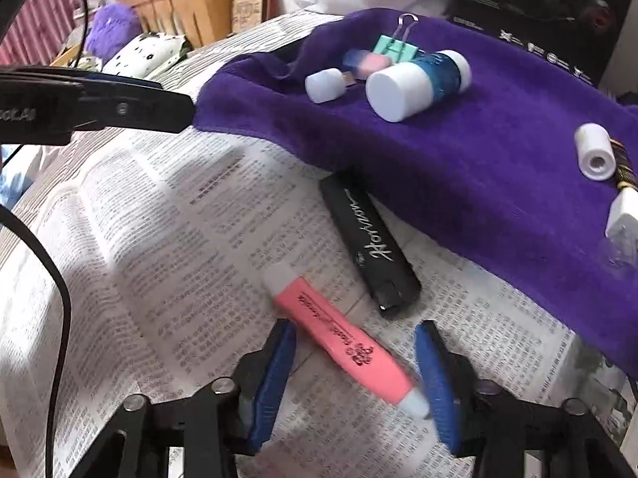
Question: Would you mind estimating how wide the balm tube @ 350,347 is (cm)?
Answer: around 1.5 cm

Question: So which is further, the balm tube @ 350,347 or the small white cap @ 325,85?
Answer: the small white cap

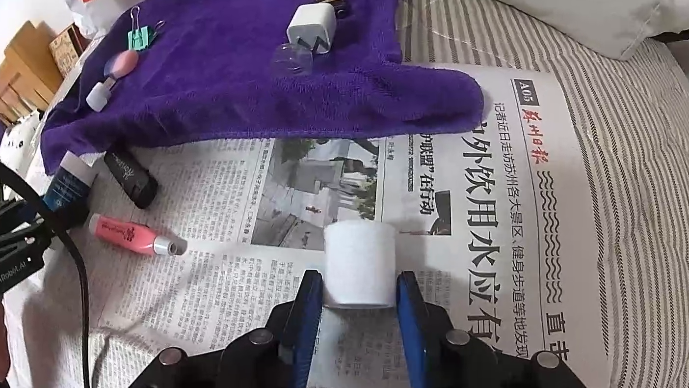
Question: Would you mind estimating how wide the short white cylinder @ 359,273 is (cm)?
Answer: around 2.6 cm

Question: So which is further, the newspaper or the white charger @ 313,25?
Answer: the white charger

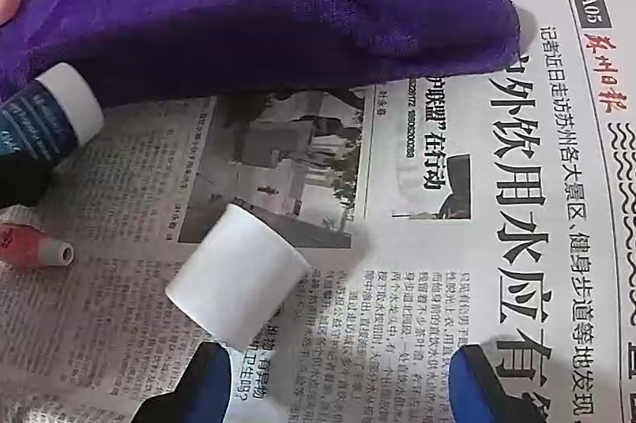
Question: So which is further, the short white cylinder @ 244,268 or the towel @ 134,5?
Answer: the towel

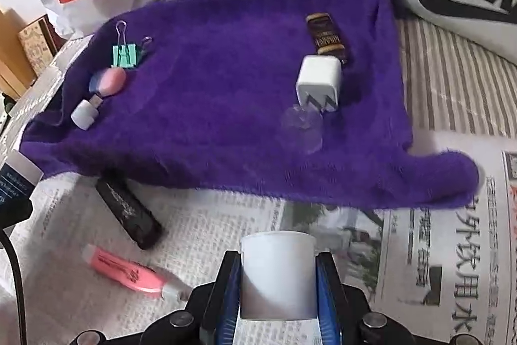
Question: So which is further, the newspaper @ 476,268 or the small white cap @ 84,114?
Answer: the small white cap

